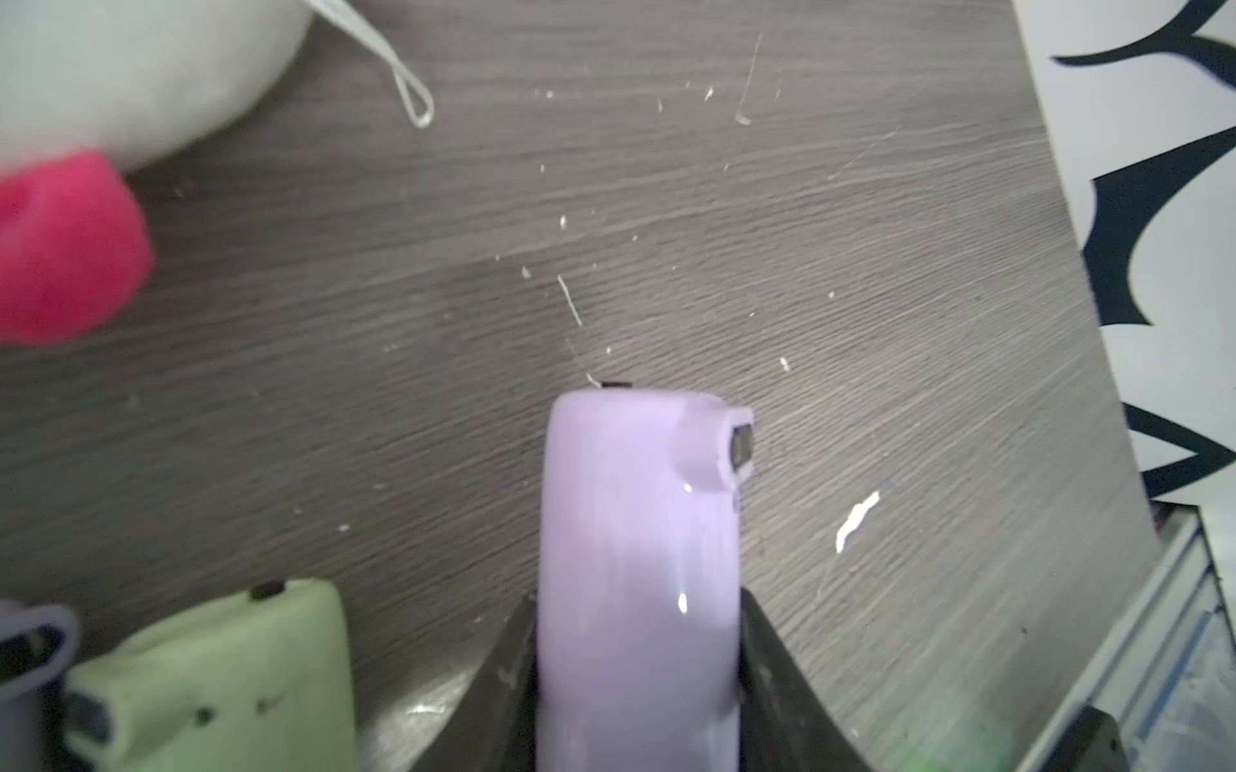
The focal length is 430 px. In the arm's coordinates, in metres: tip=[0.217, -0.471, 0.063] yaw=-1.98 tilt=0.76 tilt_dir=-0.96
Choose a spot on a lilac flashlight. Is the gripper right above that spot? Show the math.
Lilac flashlight: pixel (635, 568)
Spot straight below the gripper: (630, 614)
Error right in the picture: about -0.013 m
Error up in the picture: about 0.016 m
Picture right, in the arm's axes = (cos(yaw), sin(yaw)) = (cos(-1.98), sin(-1.98)) = (-0.398, -0.917)
Picture up, in the arm's axes = (-sin(yaw), cos(yaw)) = (0.917, -0.398)
Move = error right * picture right + error up * picture up = -0.013 * (-0.398, -0.917) + 0.016 * (0.917, -0.398) = (0.020, 0.006) m
Goal = tip + move = (0.217, -0.471) + (0.020, 0.006) = (0.237, -0.465) m
Length of the move = sqrt(0.020^2 + 0.006^2) = 0.021 m
Lined up (within 0.02 m)? 0.021 >= 0.02, so no
